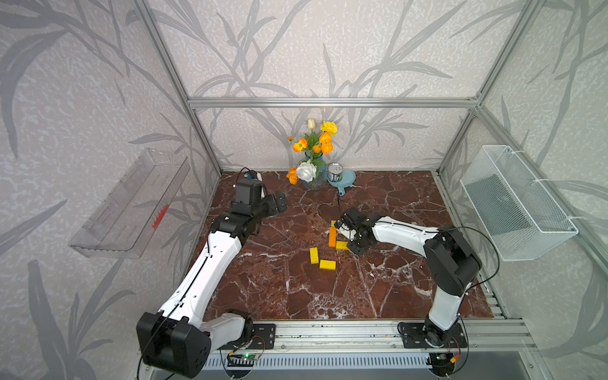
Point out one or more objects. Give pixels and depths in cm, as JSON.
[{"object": "short yellow wooden block", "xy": [324, 264], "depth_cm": 90.3}, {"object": "red clip in shelf", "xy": [161, 215], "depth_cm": 66.9}, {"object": "aluminium cage frame", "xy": [197, 103], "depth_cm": 95.1}, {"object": "small yellow wooden block", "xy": [313, 251], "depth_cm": 93.1}, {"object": "aluminium front rail", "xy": [507, 336], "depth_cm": 76.4}, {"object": "white wire mesh basket", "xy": [534, 228], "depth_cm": 59.8}]
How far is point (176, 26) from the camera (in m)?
0.767
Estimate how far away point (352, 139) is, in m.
1.136
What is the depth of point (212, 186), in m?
1.218
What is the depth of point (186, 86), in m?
0.915
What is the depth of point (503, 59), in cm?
82.3
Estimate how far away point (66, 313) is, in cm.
52.8
